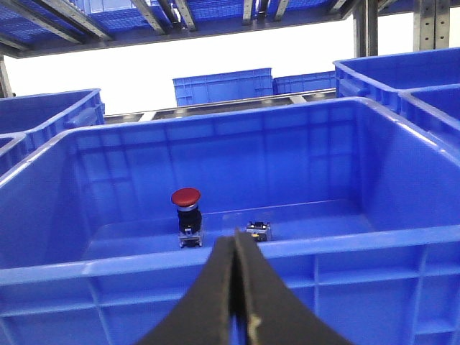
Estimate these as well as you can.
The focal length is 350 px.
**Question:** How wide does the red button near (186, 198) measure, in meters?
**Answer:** 0.039m

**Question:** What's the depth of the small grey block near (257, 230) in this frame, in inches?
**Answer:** 17.7in

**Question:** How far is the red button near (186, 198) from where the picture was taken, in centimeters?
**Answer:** 46.2cm

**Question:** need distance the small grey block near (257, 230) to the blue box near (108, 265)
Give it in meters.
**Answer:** 0.260m

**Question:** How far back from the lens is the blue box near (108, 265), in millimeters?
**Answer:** 216mm

